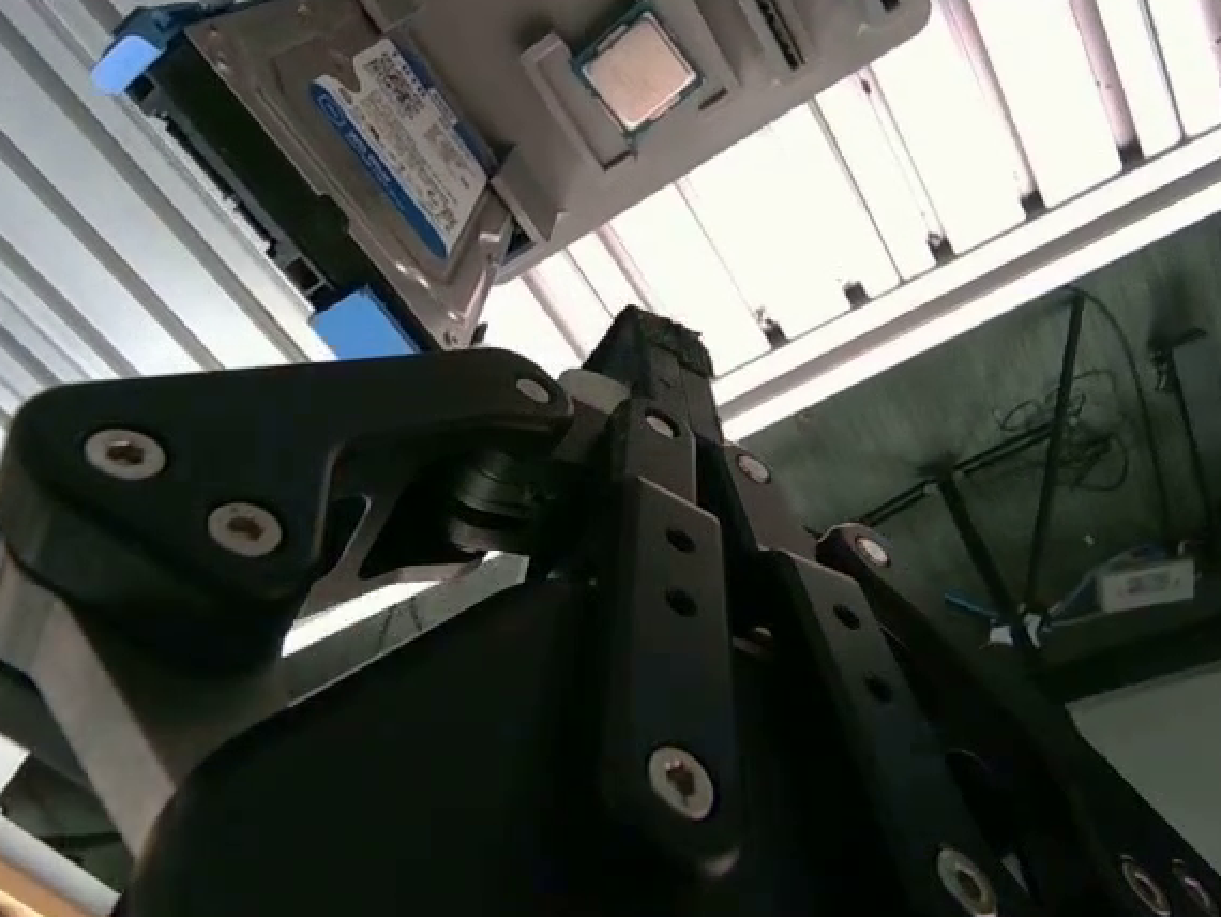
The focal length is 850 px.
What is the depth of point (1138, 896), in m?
0.075
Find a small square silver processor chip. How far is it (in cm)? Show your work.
Pixel: (637, 71)
Endpoints: (610, 35), (667, 110)
Size in pixels = √((667 − 610)² + (110 − 35)²) = 94 px
Actual size ≈ 3.4 cm
Depth = focal length × actual size ÷ size in pixels = 850 × 3.4 ÷ 94 = 30.7 cm
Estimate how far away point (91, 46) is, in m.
0.339
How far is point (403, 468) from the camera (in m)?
0.097
